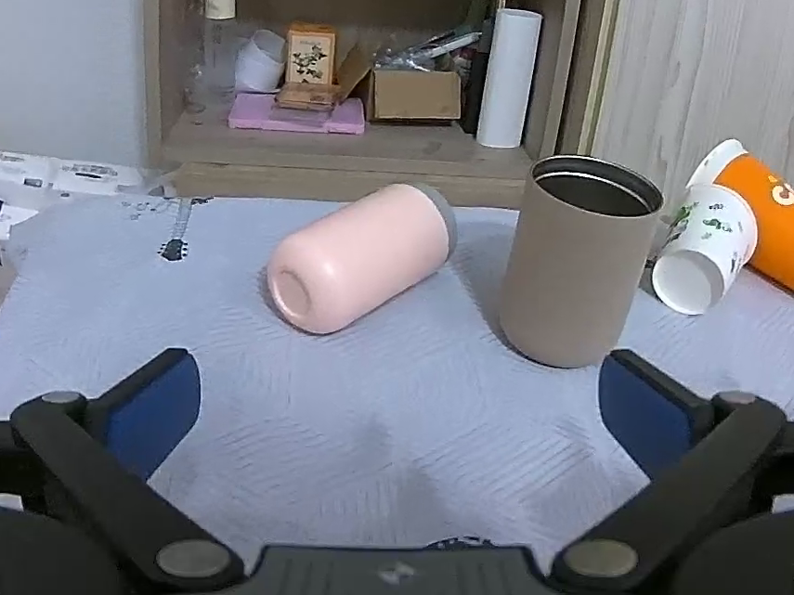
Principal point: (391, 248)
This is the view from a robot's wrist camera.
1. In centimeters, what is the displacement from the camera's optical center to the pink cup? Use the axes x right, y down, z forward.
(-1.9, 3.3, 37.7)
